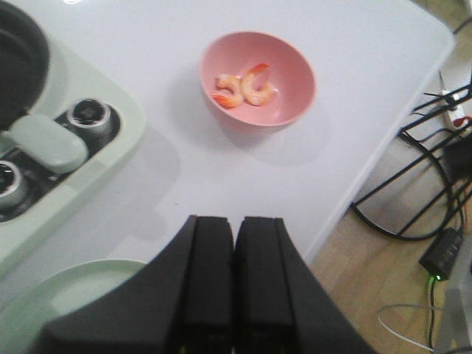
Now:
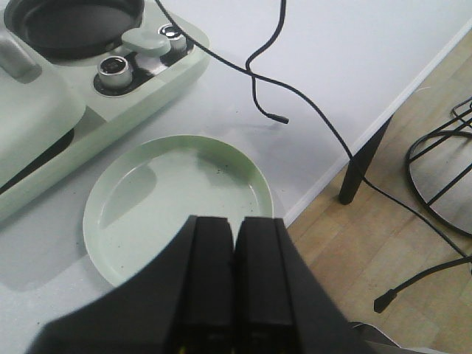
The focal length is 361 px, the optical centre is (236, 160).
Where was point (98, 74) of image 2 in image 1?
out of view
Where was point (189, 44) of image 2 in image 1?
[115, 122]
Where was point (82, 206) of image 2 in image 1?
out of view
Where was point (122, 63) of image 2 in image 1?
[11, 175]
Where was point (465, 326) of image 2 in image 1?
[381, 326]
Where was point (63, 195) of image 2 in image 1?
out of view
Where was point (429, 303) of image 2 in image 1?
[350, 306]
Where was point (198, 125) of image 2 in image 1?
[124, 228]
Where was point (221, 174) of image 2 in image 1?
hidden
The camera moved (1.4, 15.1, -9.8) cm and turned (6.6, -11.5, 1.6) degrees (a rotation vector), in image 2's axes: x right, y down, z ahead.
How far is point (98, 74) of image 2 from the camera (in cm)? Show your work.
Match in image 1: out of view, so can't triangulate
Depth ≈ 40.5 cm
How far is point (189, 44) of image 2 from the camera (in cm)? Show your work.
Match in image 1: (115, 122)
Lens distortion: small
With the camera's turn undone = (115, 122) rotated by (-6.6, 11.5, -1.6) degrees = (192, 167)
Disparity in y = 167 - 44 = 123 px
Pixels from centre = 167 - 160 = 7 px
Depth = (focal length × move down - pixels from centre × move ahead) / disparity = (361 × 15.1 - 7 × (-9.8)) / 123 = (5451.1 - (-68.6)) / 123 = 5519.7 / 123 = 44.9 cm
